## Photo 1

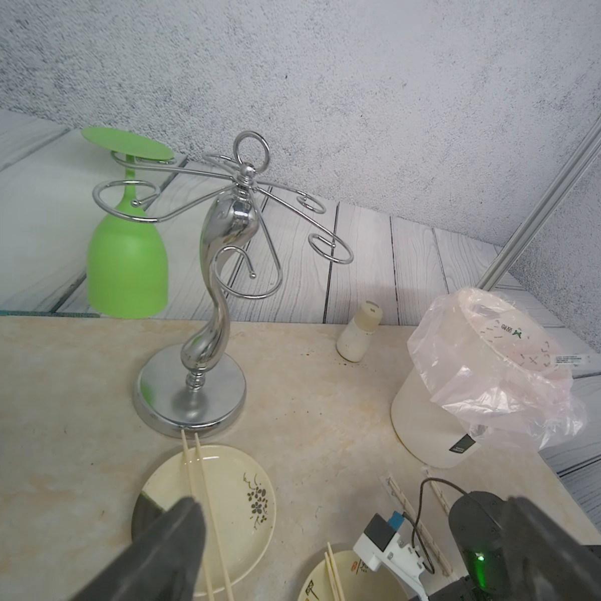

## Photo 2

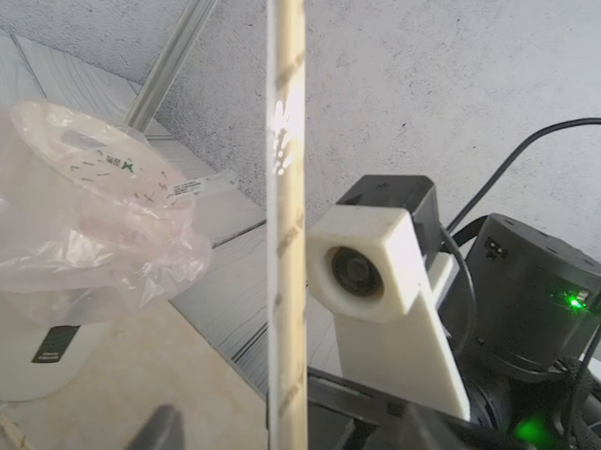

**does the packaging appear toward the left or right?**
left

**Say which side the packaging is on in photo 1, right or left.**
right

